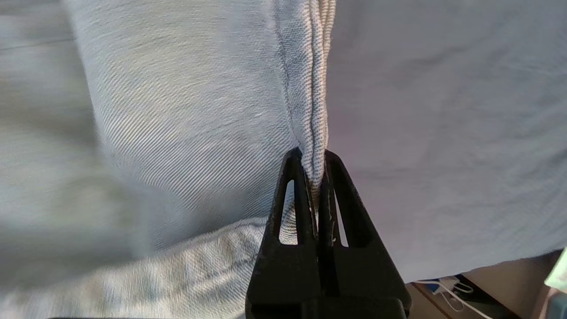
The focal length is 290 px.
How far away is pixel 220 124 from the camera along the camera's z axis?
0.194m

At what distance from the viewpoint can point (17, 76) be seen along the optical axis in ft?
0.641

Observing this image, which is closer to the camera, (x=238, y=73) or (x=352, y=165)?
(x=238, y=73)

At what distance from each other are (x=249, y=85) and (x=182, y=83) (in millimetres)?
45

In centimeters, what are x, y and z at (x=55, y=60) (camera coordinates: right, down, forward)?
(-16.5, -7.2, 20.2)

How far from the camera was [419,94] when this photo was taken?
31.7 centimetres

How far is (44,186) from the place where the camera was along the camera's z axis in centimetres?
21.2

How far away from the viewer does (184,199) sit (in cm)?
19.9

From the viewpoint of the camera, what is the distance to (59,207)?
22.0cm

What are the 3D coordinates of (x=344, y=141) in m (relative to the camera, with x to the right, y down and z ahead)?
(0.062, -0.021, 0.300)

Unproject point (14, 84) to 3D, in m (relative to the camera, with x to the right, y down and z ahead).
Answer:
(-0.186, -0.053, 0.195)

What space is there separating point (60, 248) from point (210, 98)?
160 millimetres

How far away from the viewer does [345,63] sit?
0.905 feet

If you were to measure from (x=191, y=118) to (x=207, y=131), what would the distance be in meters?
0.014

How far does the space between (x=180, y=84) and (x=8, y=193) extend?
0.149 metres

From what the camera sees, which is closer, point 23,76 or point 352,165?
point 23,76

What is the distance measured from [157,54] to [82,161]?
0.354 ft

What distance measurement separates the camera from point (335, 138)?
0.297 meters

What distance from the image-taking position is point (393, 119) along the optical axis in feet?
1.026

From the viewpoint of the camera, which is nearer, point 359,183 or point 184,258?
point 184,258

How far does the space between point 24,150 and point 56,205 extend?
4.7 cm
